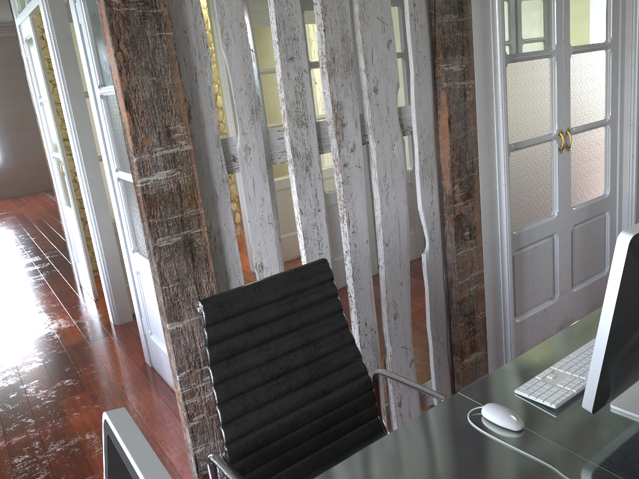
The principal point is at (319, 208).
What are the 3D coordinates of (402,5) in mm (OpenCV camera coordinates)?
(608, -1490, 4060)

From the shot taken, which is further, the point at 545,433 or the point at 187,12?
the point at 187,12

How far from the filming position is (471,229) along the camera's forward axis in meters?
2.45

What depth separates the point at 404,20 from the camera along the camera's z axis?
4.09 metres

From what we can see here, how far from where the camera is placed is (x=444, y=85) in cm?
224

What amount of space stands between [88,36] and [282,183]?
2201mm

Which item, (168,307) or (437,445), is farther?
(168,307)

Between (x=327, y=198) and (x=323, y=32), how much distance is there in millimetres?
2053

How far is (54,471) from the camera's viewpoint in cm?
244

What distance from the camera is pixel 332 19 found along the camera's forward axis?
1.94 meters

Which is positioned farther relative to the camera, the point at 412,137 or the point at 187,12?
the point at 412,137

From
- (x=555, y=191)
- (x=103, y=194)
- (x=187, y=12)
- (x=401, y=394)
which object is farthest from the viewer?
(x=103, y=194)

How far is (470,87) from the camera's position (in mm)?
2326

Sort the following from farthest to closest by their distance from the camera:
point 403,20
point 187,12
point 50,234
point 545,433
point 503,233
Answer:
point 50,234 > point 403,20 > point 503,233 > point 187,12 > point 545,433

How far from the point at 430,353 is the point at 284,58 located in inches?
57.4

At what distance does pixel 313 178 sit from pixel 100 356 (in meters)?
2.26

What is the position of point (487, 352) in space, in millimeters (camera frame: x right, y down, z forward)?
(800, 685, 2638)

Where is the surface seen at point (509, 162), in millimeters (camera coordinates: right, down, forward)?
(907, -220, 2637)

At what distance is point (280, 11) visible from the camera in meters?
1.82

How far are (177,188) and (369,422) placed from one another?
93 cm

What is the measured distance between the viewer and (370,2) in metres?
2.03

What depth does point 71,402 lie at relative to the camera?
298cm

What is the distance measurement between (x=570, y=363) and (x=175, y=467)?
1.72 meters
